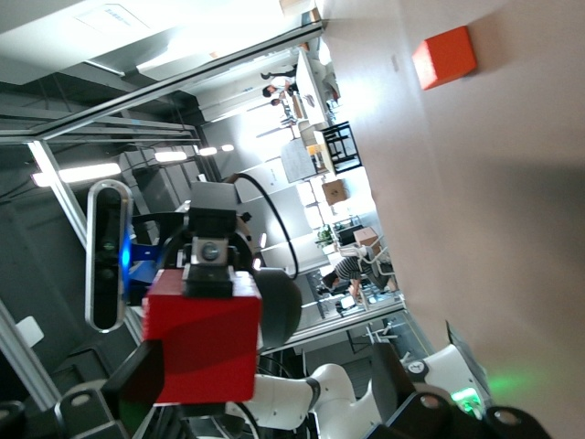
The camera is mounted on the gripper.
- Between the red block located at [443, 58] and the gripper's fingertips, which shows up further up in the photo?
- the red block located at [443, 58]
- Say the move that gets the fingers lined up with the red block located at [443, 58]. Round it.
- 18 cm to the right, then 22 cm up
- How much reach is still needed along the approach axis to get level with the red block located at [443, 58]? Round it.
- 26 cm
